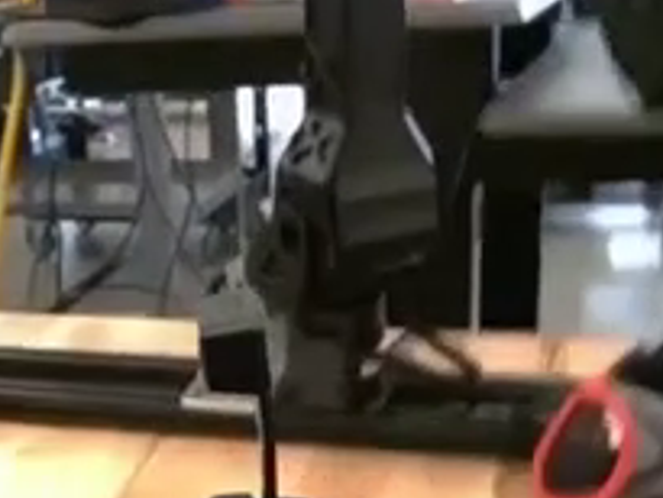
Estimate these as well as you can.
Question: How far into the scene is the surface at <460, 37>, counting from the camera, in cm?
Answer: 84.2cm

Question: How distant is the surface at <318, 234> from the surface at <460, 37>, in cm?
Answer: 35.6cm

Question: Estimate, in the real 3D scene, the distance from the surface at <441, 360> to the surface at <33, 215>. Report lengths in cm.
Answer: 240.0cm

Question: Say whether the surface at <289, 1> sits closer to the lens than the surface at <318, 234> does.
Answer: no

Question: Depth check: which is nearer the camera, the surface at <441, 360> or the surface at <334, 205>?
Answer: the surface at <334, 205>

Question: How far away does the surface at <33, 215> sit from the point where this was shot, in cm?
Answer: 285.7cm

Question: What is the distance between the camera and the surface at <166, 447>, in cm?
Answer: 59.6cm

